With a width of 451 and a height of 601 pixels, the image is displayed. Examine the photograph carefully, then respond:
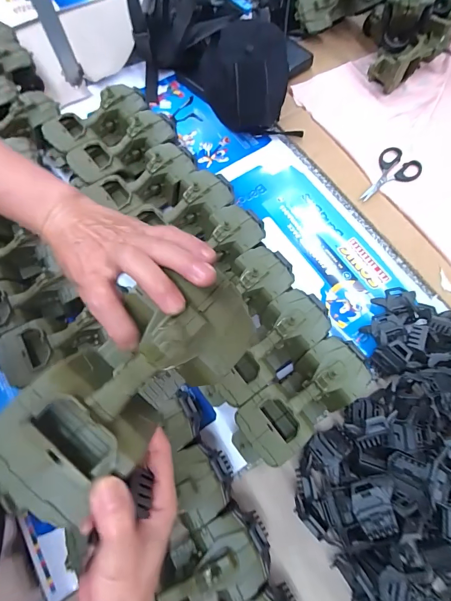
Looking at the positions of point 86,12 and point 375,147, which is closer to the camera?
point 375,147

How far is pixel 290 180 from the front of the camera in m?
0.629

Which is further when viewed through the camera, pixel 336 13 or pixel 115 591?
pixel 336 13

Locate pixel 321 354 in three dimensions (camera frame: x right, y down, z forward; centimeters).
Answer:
(12.0, 6.8, 45.4)

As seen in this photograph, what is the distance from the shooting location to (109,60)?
0.950m

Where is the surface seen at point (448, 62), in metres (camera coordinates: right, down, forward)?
(0.436, -0.467, 0.710)

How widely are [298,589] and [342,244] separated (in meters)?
0.467

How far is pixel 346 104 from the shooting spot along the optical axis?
0.681 meters

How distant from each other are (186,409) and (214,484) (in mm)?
88

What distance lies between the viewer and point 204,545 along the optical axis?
0.382 metres

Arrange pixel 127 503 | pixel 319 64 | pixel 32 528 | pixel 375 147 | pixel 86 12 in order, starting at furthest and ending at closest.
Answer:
pixel 86 12 > pixel 319 64 > pixel 375 147 > pixel 32 528 > pixel 127 503

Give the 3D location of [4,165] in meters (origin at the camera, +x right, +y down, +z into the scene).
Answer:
(-0.170, -0.104, 0.278)

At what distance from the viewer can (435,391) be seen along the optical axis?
0.477m

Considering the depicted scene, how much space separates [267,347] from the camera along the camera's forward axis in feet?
1.530

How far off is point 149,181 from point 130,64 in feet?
1.110

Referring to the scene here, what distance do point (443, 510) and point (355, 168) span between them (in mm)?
512

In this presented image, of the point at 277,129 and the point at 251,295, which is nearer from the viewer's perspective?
the point at 251,295

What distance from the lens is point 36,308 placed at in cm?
51.7

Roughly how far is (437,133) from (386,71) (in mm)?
145

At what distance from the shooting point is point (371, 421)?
432 mm

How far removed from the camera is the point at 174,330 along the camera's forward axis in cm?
21.3

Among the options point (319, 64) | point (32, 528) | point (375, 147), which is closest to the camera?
point (32, 528)

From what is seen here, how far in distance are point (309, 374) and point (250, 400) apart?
0.277 ft
